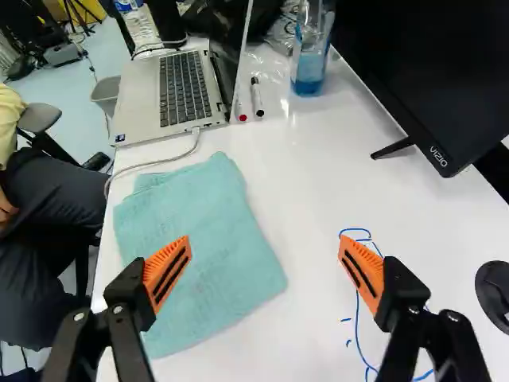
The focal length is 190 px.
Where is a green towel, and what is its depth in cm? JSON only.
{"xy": [234, 274], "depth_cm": 23.0}
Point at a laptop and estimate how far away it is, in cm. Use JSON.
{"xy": [177, 91], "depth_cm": 41.9}
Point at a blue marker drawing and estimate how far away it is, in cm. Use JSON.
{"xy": [358, 230], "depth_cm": 26.7}
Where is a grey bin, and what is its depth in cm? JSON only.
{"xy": [105, 93], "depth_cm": 123.2}
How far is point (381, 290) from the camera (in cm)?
11.7
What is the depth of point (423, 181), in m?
0.300
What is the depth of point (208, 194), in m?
0.280
